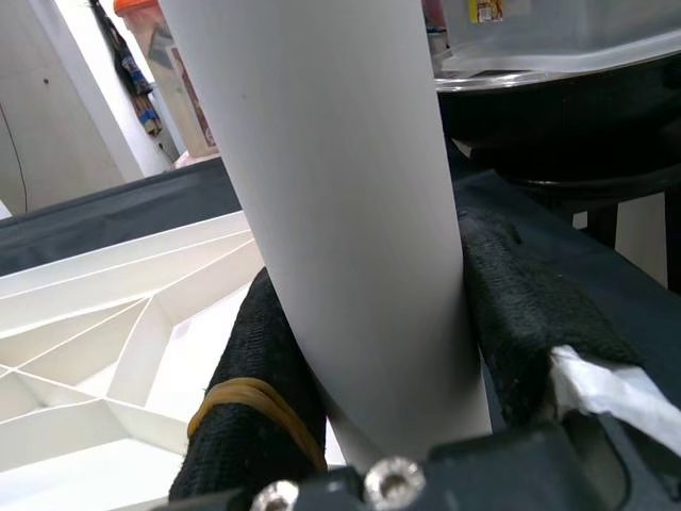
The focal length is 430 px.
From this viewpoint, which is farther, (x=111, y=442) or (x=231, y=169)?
(x=111, y=442)

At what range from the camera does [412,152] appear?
2.38 inches

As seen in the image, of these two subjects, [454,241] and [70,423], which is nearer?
[454,241]

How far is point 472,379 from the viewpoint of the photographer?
0.079 meters

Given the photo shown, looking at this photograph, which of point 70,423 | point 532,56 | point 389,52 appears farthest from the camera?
point 532,56

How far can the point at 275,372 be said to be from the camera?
6.5cm

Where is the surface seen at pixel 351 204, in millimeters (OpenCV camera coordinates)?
(1, -6, 58)

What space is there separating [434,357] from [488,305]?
1.3 centimetres

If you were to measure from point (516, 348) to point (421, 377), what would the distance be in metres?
0.018

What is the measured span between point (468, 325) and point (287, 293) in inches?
1.26

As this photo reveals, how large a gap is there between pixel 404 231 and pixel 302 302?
18 millimetres

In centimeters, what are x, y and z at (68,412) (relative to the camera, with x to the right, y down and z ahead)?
(-11.4, 6.8, 18.0)

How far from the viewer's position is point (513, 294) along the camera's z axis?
6.2 centimetres

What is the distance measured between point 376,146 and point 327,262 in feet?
0.056

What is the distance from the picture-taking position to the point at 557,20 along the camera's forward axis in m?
0.358

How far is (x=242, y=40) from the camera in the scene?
0.176 ft

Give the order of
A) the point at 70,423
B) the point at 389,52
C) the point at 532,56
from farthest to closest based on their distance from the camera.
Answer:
the point at 532,56, the point at 70,423, the point at 389,52

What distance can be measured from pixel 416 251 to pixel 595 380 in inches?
1.26

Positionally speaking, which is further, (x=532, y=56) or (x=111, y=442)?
(x=532, y=56)

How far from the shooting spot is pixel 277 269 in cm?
6.5

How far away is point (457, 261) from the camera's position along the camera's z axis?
70 millimetres

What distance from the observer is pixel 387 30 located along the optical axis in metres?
0.056

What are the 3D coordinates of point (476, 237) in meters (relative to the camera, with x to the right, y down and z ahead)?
(0.024, -0.002, 0.076)
